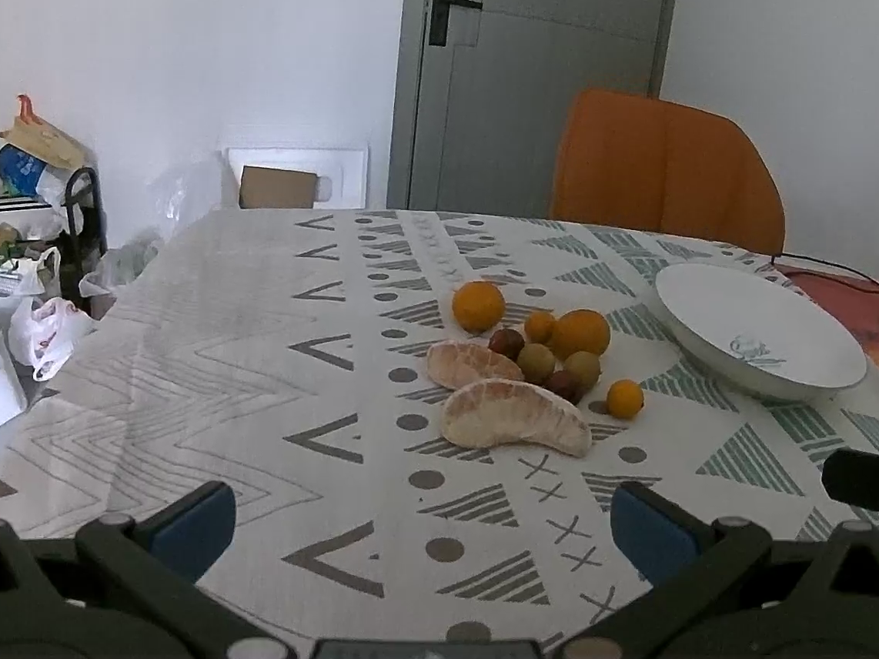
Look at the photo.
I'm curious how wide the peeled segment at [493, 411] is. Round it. It measures about 0.03 meters.
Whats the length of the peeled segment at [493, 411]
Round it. Maybe 0.08 meters.
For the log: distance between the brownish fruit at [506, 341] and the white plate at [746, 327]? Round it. That's roughly 0.25 meters.
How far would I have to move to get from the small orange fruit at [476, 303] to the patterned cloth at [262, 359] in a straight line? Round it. Around 0.15 meters, point to point.
